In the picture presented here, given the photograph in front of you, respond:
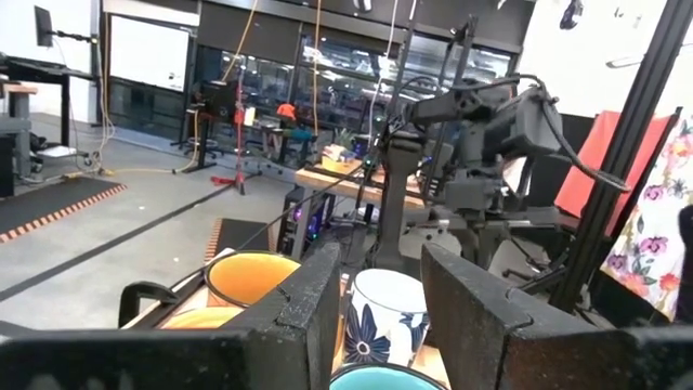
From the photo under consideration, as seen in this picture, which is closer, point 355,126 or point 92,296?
point 92,296

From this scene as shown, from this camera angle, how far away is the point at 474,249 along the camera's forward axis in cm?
43.9

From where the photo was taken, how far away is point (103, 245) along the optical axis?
2435 millimetres

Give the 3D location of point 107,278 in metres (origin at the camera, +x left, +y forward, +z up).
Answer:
(1.465, 2.098, -0.489)

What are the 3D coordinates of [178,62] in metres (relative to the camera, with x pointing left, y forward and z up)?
(2.261, 4.574, 1.785)

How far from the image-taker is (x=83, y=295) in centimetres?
190.4

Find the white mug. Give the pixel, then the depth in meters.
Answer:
[389, 315], 0.322 meters

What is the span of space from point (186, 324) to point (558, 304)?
0.724m

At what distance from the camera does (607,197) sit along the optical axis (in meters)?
0.652

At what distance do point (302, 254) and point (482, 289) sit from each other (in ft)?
8.443

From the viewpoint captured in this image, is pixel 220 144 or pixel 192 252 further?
pixel 220 144

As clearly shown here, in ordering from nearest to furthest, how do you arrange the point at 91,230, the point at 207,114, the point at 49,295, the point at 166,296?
1. the point at 166,296
2. the point at 49,295
3. the point at 91,230
4. the point at 207,114

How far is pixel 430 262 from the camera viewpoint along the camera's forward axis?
0.096 meters

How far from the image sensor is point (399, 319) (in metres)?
0.320

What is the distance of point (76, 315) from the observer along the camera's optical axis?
5.750ft

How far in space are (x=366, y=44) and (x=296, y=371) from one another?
498.2cm

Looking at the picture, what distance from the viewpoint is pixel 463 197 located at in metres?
0.427

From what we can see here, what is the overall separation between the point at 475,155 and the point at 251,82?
469.8 centimetres
